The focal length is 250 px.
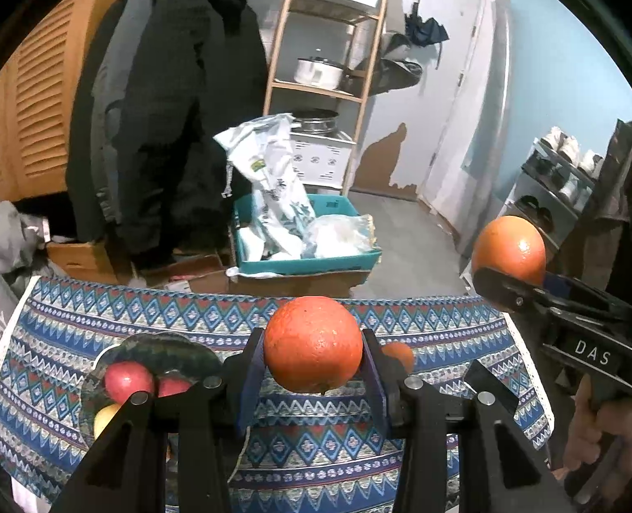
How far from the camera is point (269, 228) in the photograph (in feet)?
1.96

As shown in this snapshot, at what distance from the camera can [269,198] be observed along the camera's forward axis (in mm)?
555

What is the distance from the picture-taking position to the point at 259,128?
505 mm

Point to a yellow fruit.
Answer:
[106, 417]

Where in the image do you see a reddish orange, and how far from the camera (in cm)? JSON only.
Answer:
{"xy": [313, 344], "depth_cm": 9.4}

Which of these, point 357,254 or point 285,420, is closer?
point 285,420

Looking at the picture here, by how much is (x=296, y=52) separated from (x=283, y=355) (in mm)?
1063

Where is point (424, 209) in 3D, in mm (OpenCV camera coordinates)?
(850, -373, 1850)

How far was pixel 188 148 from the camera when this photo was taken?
1.635 ft

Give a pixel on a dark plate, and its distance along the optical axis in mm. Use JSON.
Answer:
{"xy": [164, 351], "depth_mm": 311}

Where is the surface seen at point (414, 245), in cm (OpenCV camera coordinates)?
(58.1, -7.0, 141.9)

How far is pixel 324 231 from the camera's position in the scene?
0.63 m

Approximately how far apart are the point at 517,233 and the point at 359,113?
71.6 centimetres

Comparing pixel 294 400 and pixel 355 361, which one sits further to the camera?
pixel 294 400

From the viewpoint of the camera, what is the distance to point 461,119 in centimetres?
139.7

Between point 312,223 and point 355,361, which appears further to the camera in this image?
point 312,223

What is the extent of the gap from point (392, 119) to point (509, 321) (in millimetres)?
1445

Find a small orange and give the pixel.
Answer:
[398,355]

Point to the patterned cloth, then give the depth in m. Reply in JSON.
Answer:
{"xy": [313, 444], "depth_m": 0.256}

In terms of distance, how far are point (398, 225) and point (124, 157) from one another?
4.868ft

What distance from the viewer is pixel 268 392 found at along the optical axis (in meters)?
0.29

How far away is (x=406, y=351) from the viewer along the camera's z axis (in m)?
0.36
